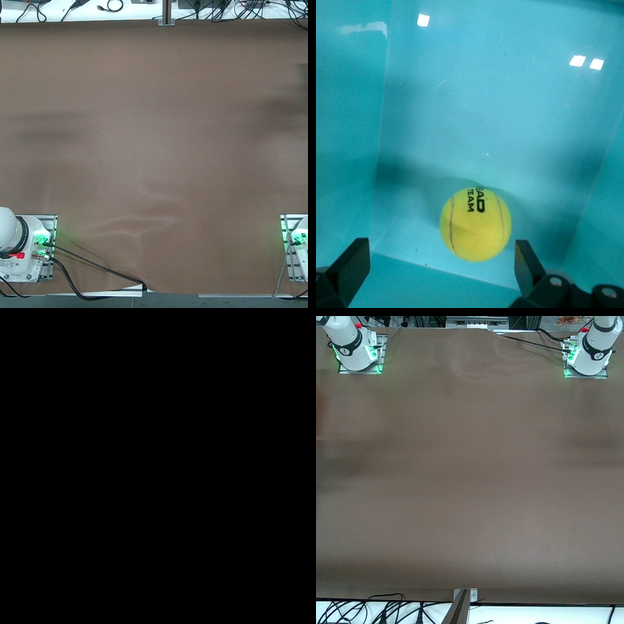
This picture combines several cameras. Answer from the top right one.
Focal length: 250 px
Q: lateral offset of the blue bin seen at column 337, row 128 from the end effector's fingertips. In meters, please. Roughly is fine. Left by 0.08 m
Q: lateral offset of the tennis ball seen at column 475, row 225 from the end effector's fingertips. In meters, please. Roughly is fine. Right by 0.02 m
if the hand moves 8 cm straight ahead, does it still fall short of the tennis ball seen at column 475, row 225 No
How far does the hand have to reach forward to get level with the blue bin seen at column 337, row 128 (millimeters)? Roughly 27 mm
